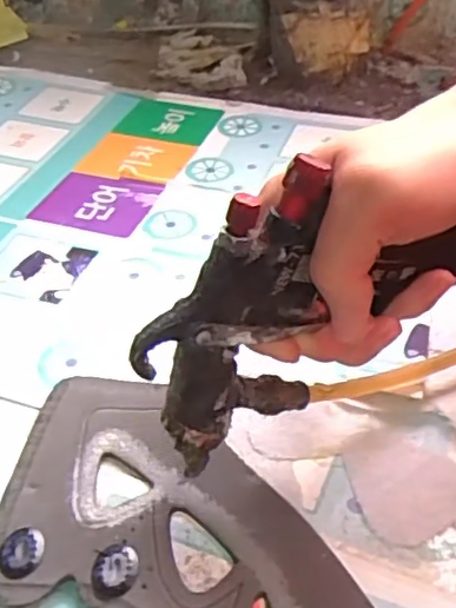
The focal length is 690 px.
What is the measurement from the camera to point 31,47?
787mm

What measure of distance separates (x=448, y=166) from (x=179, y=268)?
0.240 m

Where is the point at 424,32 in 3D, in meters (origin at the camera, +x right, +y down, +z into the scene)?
(0.206, -0.286, 0.729)

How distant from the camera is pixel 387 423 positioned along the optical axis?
0.366m

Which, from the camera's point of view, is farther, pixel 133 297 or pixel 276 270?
pixel 133 297

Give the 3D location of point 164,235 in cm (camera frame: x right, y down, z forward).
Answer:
(-4.7, -5.1, 50.4)

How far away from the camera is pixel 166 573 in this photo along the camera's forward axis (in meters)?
0.302

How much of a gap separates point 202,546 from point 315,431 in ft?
0.275

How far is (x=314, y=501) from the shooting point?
33.2 centimetres

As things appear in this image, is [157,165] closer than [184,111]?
Yes

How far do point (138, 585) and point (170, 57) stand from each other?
0.588 meters

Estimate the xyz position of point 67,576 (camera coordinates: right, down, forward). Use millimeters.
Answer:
(-69, 116, 297)

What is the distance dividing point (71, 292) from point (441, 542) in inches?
10.36

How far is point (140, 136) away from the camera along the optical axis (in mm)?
615

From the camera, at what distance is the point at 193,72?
71.4 cm

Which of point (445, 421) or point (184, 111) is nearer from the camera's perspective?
point (445, 421)

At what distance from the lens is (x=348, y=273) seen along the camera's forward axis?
0.263 meters

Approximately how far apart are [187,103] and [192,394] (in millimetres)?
440

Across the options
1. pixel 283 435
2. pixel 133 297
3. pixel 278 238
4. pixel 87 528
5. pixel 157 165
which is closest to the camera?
pixel 278 238

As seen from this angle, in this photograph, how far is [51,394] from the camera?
37.7cm

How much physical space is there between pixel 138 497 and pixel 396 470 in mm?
125

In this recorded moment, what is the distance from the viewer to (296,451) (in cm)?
35.3

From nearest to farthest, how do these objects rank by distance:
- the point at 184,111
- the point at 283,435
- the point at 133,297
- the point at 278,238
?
the point at 278,238 → the point at 283,435 → the point at 133,297 → the point at 184,111
